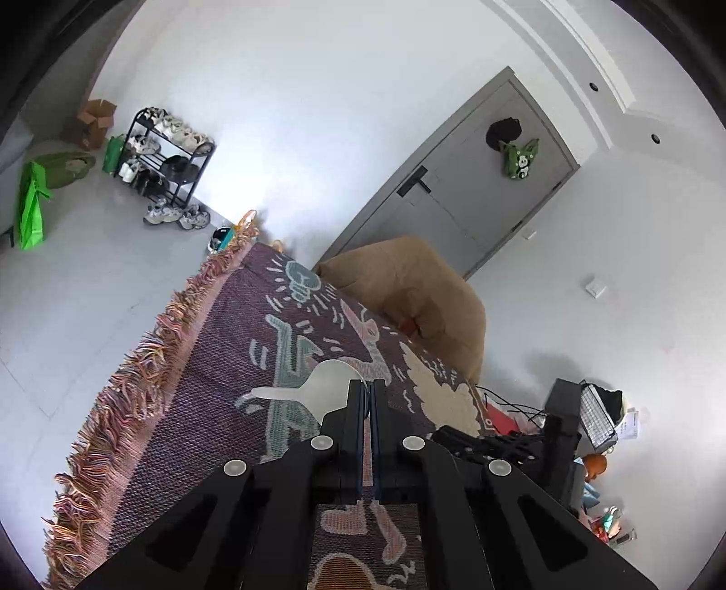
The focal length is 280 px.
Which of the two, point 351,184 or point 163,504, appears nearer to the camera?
point 163,504

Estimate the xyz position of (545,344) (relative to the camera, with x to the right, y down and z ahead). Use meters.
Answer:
(0.852, 0.134, 1.124)

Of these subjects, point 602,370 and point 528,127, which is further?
point 528,127

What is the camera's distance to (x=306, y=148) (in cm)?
140.0

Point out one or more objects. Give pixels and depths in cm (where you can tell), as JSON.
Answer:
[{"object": "patterned rug", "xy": [218, 363], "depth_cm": 26.9}, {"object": "grey door", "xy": [453, 181], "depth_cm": 151.4}, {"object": "pale cream spoon", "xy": [313, 386]}]

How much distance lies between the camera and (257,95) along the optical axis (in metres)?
1.171

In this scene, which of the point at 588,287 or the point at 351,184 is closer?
the point at 588,287

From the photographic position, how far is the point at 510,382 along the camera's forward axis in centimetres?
118.9

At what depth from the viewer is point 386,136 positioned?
1.371 metres

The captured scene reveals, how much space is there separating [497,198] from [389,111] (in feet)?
2.884

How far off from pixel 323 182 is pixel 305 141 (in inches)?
11.04

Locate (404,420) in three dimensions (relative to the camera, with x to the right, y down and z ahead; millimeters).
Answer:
(14, 38, 96)

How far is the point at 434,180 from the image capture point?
4.980ft

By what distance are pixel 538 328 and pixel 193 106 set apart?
2.390m

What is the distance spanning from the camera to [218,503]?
0.051m

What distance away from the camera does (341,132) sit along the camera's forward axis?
4.431ft

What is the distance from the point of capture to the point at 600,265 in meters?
1.008

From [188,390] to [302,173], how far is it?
158.4 centimetres
